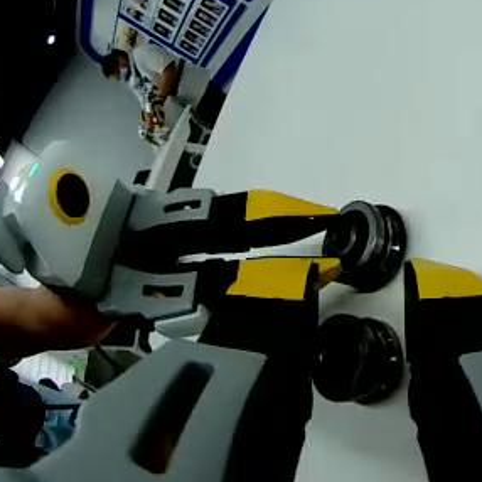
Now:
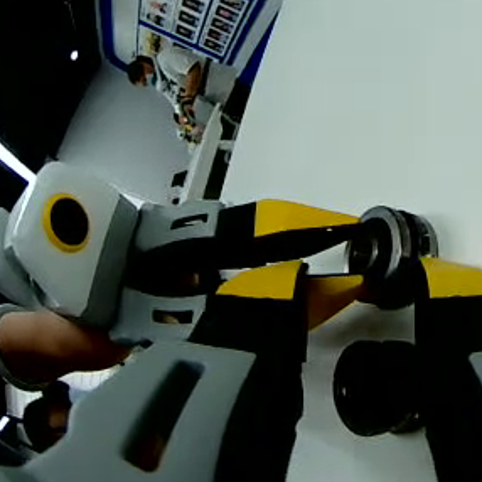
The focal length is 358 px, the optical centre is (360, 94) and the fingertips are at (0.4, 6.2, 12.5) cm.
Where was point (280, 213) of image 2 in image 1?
[269, 201]
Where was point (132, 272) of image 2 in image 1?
[123, 250]
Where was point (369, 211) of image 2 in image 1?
[349, 205]
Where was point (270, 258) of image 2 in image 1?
[257, 242]
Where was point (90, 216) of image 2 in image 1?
[91, 193]
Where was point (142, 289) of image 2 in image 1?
[132, 265]
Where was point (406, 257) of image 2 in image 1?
[380, 244]
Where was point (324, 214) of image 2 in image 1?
[306, 205]
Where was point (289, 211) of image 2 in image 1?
[276, 200]
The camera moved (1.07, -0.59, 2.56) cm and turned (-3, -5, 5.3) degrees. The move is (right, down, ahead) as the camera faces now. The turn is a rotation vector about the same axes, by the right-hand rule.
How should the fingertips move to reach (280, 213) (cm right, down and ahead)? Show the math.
Match in image 1: (269, 201)
Lens distortion: small
Corrected for the turn = (269, 201) rotated by (3, 5, -5.3) degrees = (312, 186)
Disparity in x = 312 - 280 = 32 px
Pixels from centre = 312 - 360 = -48 px
Depth = (focal length * move right - pixels from centre * move ahead) / disparity = (358 * 1.07 - (-48) * 2.56) / 32 = (383.06 - (-122.88)) / 32 = 505.94 / 32 = 15.8 cm
Right of the camera ≈ -3.7 cm
Down from the camera ≈ 5.5 cm
From the fingertips = (right, down, depth) - fingertips = (-3.7, 5.5, 15.8) - (0.4, 6.2, 12.5) = (-4.1, -0.7, 3.3) cm
Is that point where the fingertips would close? no
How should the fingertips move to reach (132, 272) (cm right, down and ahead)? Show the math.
Match in image 1: (123, 250)
Lens distortion: too large to triangulate
Estimated depth ≈ 14.0 cm
Right of the camera ≈ -11.8 cm
Down from the camera ≈ 9.2 cm
From the fingertips = (right, down, depth) - fingertips = (-11.8, 9.2, 14.0) - (0.4, 6.2, 12.5) = (-12.2, 3.0, 1.5) cm
Is that point where the fingertips would close? no
